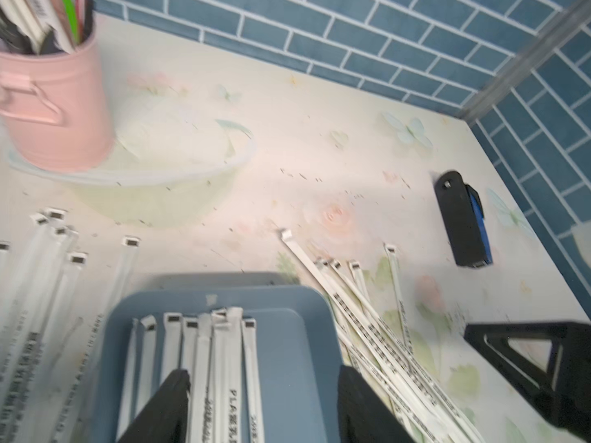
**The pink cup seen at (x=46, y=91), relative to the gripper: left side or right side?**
Left

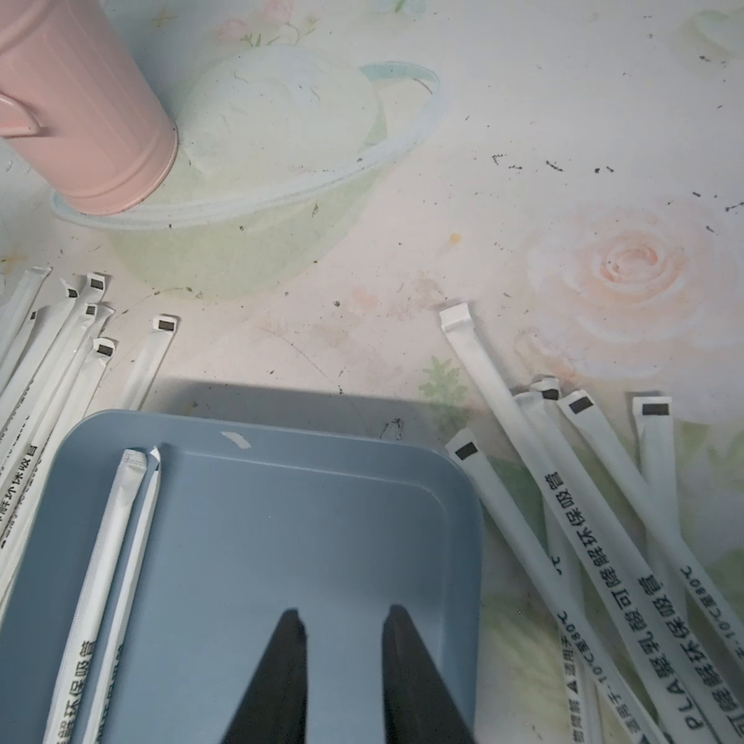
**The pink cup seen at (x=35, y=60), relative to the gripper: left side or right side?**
Left

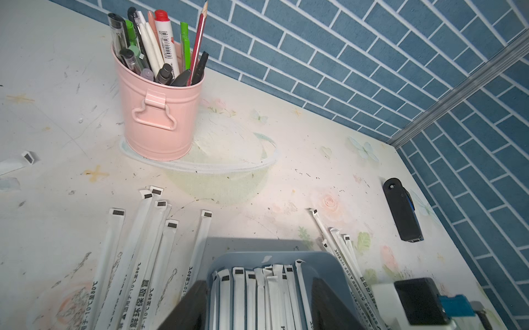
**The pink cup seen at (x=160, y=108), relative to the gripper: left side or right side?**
Left

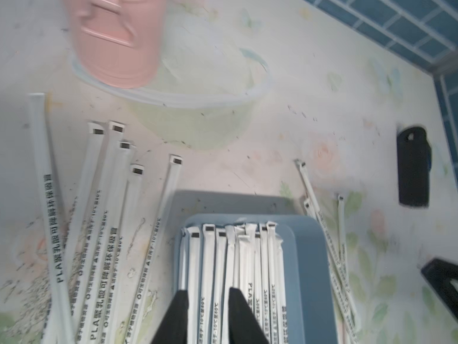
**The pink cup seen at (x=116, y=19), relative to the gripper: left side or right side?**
Left

